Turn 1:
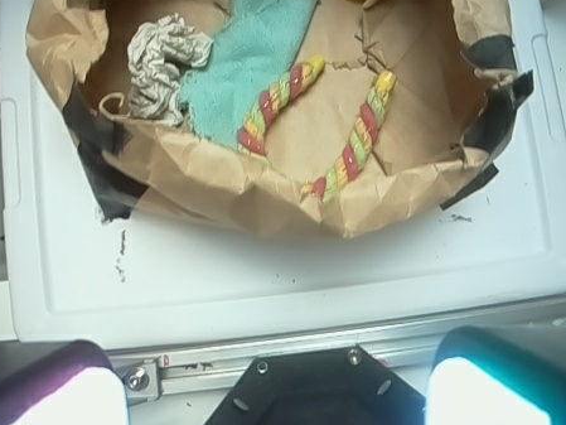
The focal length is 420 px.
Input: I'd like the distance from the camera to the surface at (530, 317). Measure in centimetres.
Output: ~31.6 cm.
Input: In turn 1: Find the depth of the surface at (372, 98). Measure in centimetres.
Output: ~30.5 cm.
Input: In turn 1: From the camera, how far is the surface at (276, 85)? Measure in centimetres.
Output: ~30.5 cm.
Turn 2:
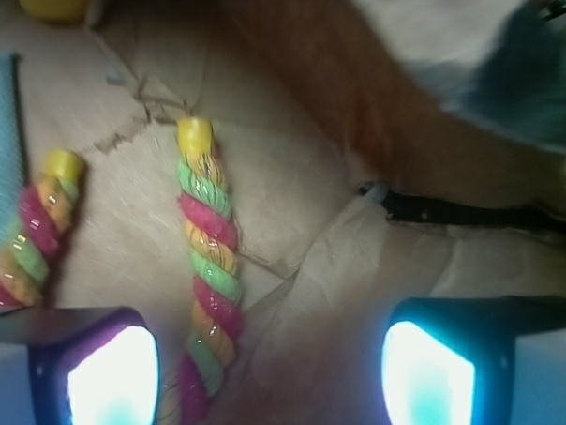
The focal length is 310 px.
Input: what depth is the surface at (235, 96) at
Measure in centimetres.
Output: ~13.0 cm.
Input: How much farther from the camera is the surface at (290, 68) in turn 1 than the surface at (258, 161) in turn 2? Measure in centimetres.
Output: 18.0 cm.
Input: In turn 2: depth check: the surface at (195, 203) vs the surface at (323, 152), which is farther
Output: The surface at (323, 152).
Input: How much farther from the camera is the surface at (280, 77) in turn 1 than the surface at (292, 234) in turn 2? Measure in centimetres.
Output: 18.0 cm.
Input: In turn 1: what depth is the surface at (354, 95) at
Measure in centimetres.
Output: ~31.4 cm.
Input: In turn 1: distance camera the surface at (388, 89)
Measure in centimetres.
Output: ~30.9 cm.
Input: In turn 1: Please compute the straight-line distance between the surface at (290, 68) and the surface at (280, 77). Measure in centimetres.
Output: ~1.1 cm.
